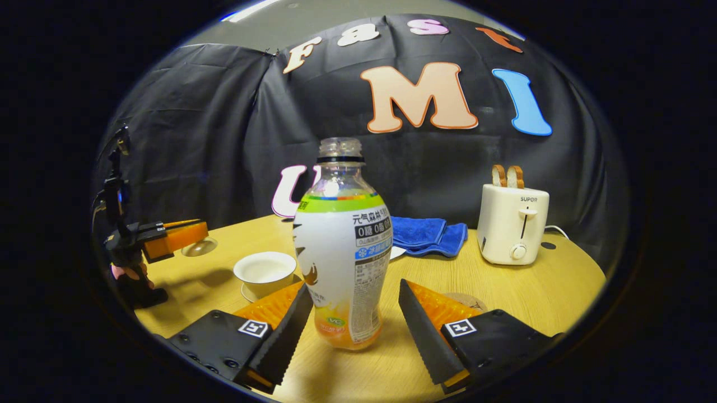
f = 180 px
**Question:** What distance is the spot at pixel x=291, y=245 from the camera at?
**Answer:** 46.8cm

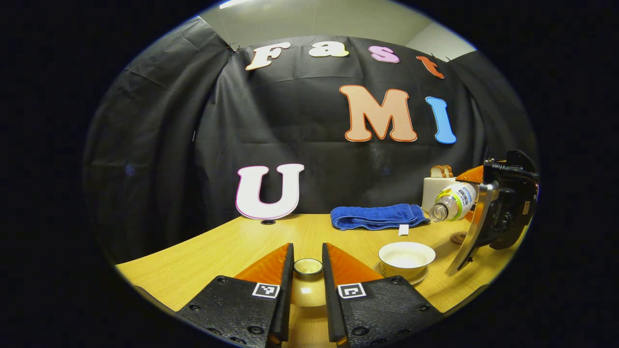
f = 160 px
**Question:** What distance is the spot at pixel x=433, y=228 from the camera at?
**Answer:** 37.9cm

